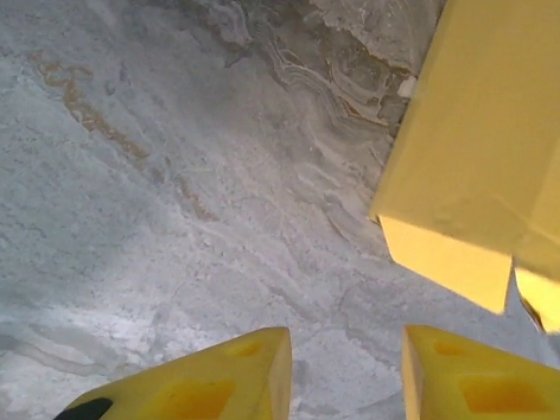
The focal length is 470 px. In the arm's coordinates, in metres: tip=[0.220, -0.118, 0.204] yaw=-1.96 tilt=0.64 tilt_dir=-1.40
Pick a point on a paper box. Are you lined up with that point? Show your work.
Paper box: at (520, 139)
Going straight down, the gripper lands at: (158, 205)
Offset right in the image: about 0.121 m
Offset up in the image: about 0.038 m
Image right, in the arm's axes = (cos(yaw), sin(yaw)) = (cos(-1.96), sin(-1.96)) = (-0.379, -0.925)
Image up, in the arm's axes = (-sin(yaw), cos(yaw)) = (0.925, -0.379)
Move = offset right * image right + offset up * image up = 0.121 * (-0.379, -0.925) + 0.038 * (0.925, -0.379) = (-0.011, -0.126) m
Target = tip + move = (0.220, -0.118) + (-0.011, -0.126) = (0.209, -0.244) m
Distance to move = sqrt((-0.011)^2 + (-0.126)^2) = 0.126 m
Lined up (within 0.02 m)? 0.126 >= 0.02, so no
